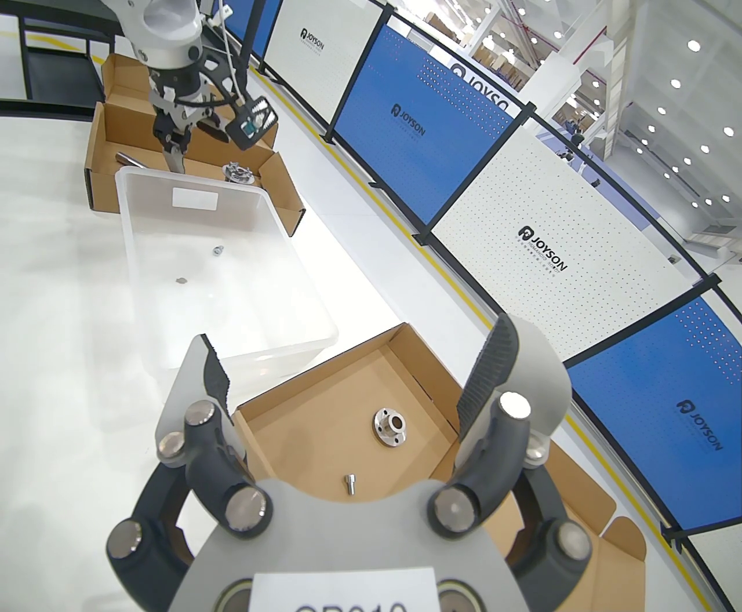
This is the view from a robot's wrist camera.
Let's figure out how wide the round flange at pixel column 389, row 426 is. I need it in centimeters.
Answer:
4.5 cm
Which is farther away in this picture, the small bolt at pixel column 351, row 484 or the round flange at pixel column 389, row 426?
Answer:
the round flange
